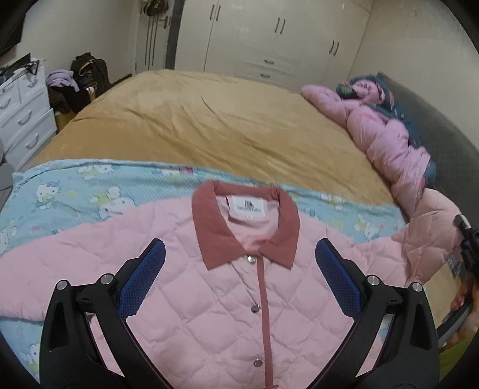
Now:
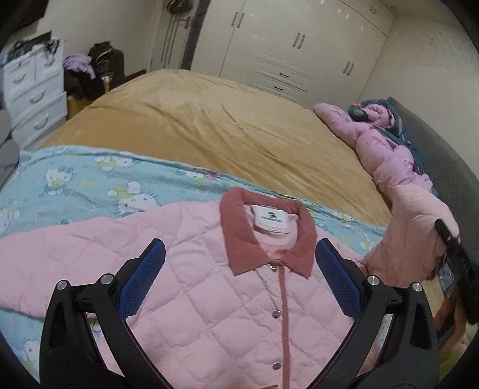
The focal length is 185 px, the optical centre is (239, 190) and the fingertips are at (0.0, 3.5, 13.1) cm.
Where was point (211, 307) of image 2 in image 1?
[185, 303]
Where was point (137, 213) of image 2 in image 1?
[115, 216]
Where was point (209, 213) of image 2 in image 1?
[180, 208]
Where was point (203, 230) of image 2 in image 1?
[174, 226]
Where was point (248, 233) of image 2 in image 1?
[221, 225]
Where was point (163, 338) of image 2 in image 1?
[140, 333]
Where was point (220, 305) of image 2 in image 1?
[195, 300]
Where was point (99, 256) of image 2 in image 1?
[82, 259]
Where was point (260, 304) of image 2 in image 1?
[236, 298]
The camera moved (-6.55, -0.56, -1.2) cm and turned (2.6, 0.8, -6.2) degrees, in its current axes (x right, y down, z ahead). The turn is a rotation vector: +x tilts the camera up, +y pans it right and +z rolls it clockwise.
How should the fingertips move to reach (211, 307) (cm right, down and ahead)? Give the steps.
Match in image 1: (185, 303)
Lens distortion: too large to triangulate
Estimated depth ≈ 24.9 cm
Right of the camera ≈ -4.4 cm
Down from the camera ≈ 18.6 cm
From the fingertips = (right, down, depth) - fingertips = (-4.4, 18.6, 24.9) - (0.0, 3.5, 13.1) = (-4.4, 15.1, 11.8) cm
If I closed now, would that point be between the fingertips? no
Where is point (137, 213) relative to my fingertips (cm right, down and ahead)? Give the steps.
Match in image 1: (115, 216)
Lens distortion: too large to triangulate
Estimated depth ≈ 31.1 cm
Right of the camera ≈ -19.2 cm
Down from the camera ≈ 4.4 cm
From the fingertips = (right, down, depth) - fingertips = (-19.2, 4.4, 31.1) - (0.0, 3.5, 13.1) = (-19.2, 0.9, 18.0) cm
If I closed now, would that point be between the fingertips? no
